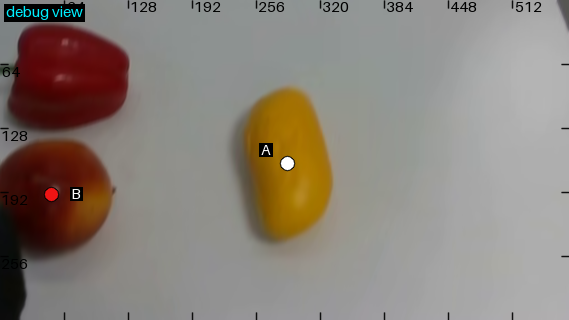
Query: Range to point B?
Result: 43.5 centimeters.
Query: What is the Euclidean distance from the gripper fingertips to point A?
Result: 35.3 centimeters.
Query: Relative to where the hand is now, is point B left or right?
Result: Left.
